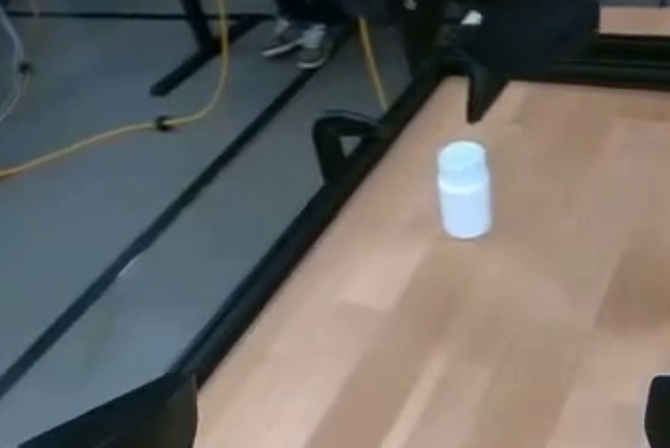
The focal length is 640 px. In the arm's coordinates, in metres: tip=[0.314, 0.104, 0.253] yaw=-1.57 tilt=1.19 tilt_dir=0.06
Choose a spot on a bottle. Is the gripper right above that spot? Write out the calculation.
Bottle: at (464, 156)
Spot straight below the gripper: below the image
Gap right in the image ≈ 0.053 m
Gap up in the image ≈ 0.365 m
Image right, in the arm's axes = (cos(yaw), sin(yaw)) = (cos(-1.57), sin(-1.57)) = (0.001, -1.000)
Image up, in the arm's axes = (-sin(yaw), cos(yaw)) = (1.000, 0.001)
Move = gap right · image right + gap up · image up = 0.053 · (0.001, -1.000) + 0.365 · (1.000, 0.001) = (0.365, -0.053) m
Target = tip + move = (0.314, 0.104) + (0.365, -0.053) = (0.679, 0.051) m
Distance to move = √(0.365² + (-0.053)²) = 0.369 m
Lined up (within 0.02 m)? 0.369 ≥ 0.02, so no
